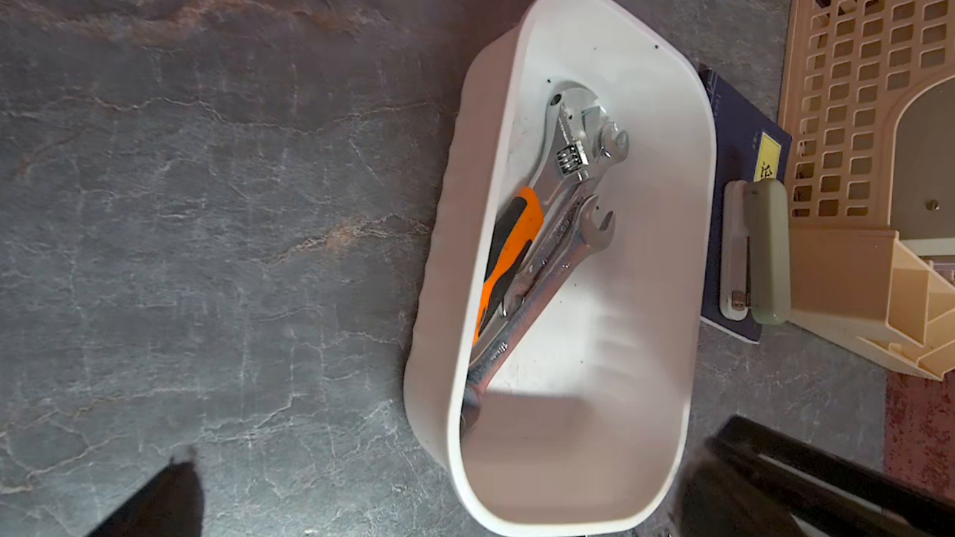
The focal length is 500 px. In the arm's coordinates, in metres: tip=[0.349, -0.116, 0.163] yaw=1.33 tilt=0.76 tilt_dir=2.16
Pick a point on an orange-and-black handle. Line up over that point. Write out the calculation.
Orange-and-black handle: at (523, 218)
Spot straight below the gripper: (254, 343)
Offset right in the picture: about 0.146 m
Offset up in the picture: about 0.054 m
Picture right, in the arm's axes = (cos(yaw), sin(yaw)) = (cos(1.33), sin(1.33)) = (0.238, 0.971)
Picture up, in the arm's axes = (-sin(yaw), cos(yaw)) = (-0.971, 0.238)
Move = offset right * picture right + offset up * picture up = 0.146 * (0.238, 0.971) + 0.054 * (-0.971, 0.238) = (-0.018, 0.155) m
New position = tip + move = (0.349, -0.116) + (-0.018, 0.155) = (0.331, 0.039) m
Distance to move = sqrt((-0.018)^2 + 0.155^2) = 0.156 m
Lined up before the move (within 0.02 m)? 0.156 >= 0.02, so no
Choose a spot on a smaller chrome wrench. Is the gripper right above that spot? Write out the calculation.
Smaller chrome wrench: at (666, 536)
Spot straight below the gripper: (254, 343)
Offset right in the picture: about 0.299 m
Offset up in the picture: about -0.166 m
Picture right, in the arm's axes = (cos(yaw), sin(yaw)) = (cos(1.33), sin(1.33)) = (0.238, 0.971)
Picture up, in the arm's axes = (-sin(yaw), cos(yaw)) = (-0.971, 0.238)
Move = offset right * picture right + offset up * picture up = 0.299 * (0.238, 0.971) + (-0.166) * (-0.971, 0.238) = (0.232, 0.251) m
New position = tip + move = (0.349, -0.116) + (0.232, 0.251) = (0.581, 0.135) m
Distance to move = sqrt(0.232^2 + 0.251^2) = 0.342 m
Lined up (within 0.02 m)? 0.342 >= 0.02, so no
